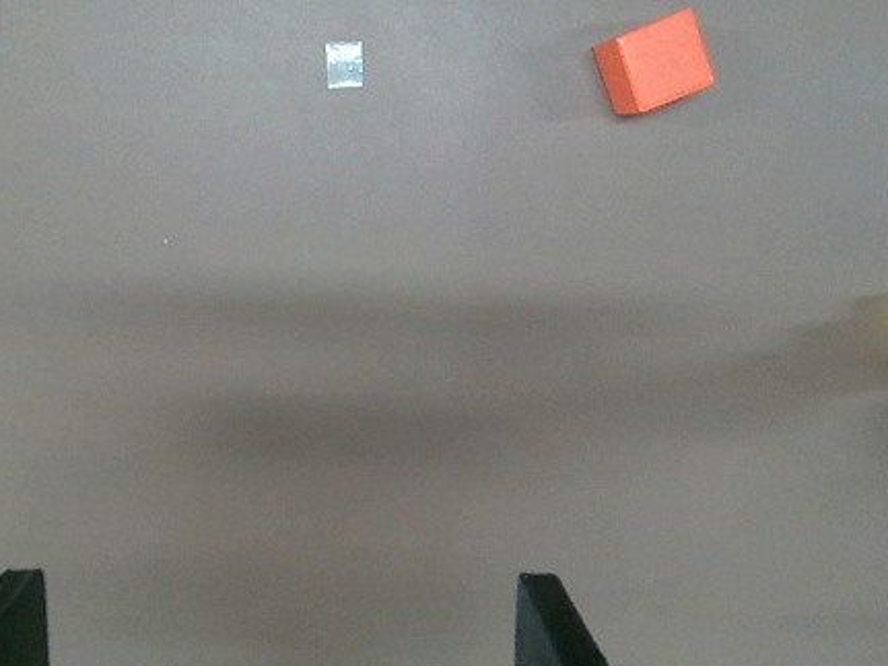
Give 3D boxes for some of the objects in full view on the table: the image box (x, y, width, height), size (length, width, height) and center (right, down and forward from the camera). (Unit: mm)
1. orange block: [593, 8, 122, 107]; [62, 50, 34]; [131, -171, 523] mm

